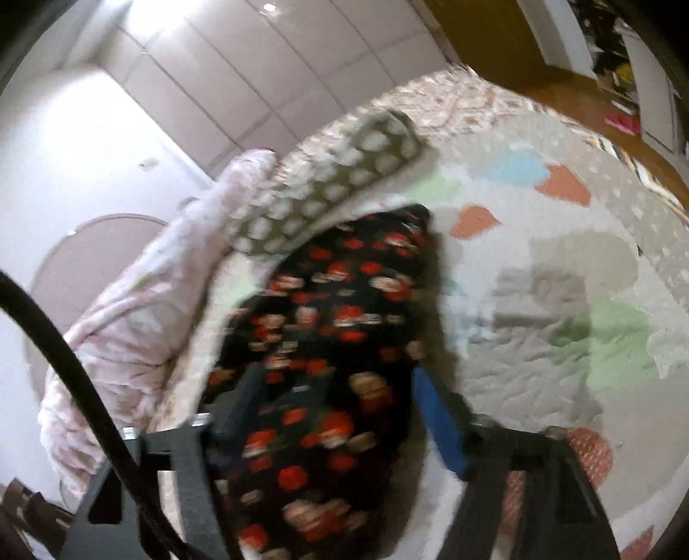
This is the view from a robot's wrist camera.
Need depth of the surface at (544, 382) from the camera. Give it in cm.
14.9 cm.
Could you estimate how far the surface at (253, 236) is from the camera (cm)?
48.0 cm.
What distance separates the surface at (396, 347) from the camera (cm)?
17.1 cm.
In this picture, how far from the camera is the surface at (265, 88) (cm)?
144.6 cm.
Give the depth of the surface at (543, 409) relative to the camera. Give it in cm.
13.9 cm.
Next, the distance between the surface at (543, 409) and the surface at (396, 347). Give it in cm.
12.7 cm.
